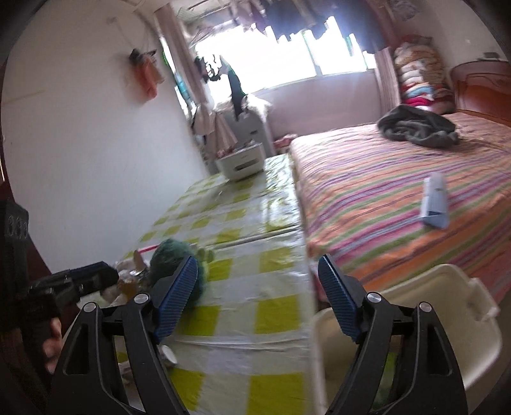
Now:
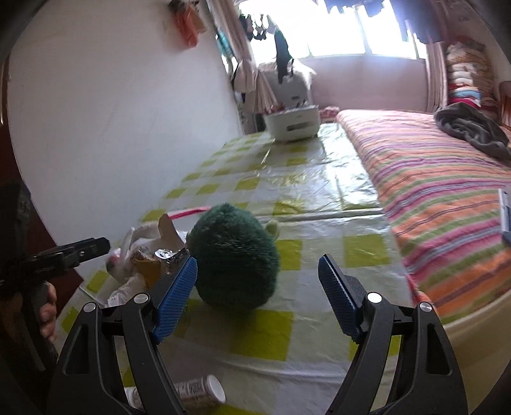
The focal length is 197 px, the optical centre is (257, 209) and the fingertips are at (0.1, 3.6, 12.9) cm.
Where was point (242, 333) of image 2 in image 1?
[188, 322]
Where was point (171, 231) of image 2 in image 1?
[141, 261]
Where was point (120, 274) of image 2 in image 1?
[109, 297]
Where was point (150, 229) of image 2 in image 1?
[129, 263]
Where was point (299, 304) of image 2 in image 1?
[225, 300]
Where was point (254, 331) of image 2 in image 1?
[195, 319]
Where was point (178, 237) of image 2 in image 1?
[145, 264]
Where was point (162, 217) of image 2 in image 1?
[134, 253]
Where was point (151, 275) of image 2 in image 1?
[130, 292]
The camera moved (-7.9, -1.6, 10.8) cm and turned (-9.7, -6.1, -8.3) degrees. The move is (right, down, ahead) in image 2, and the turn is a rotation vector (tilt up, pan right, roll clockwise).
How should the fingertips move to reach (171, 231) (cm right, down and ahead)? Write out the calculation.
Same point in image 1: (141, 261)
Lens distortion: too large to triangulate
Estimated depth ~ 22.7 cm
Right of the camera ~ -10.6 cm
Down from the camera ~ 2.7 cm
Offset = (right, down, depth) - fingertips = (-10.6, 2.7, 22.7) - (0.1, 3.6, 12.9) = (-10.7, -0.9, 9.8) cm
Between the fingers? no
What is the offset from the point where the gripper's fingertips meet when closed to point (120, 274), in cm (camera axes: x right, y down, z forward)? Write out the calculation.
Same point in image 1: (109, 297)
Lens distortion: too large to triangulate
Estimated depth ~ 23.0 cm
Right of the camera ~ -20.5 cm
Down from the camera ~ 9.8 cm
Offset = (right, down, depth) - fingertips = (-20.5, 9.8, 23.0) - (0.1, 3.6, 12.9) = (-20.6, 6.2, 10.1) cm
Between the fingers? no
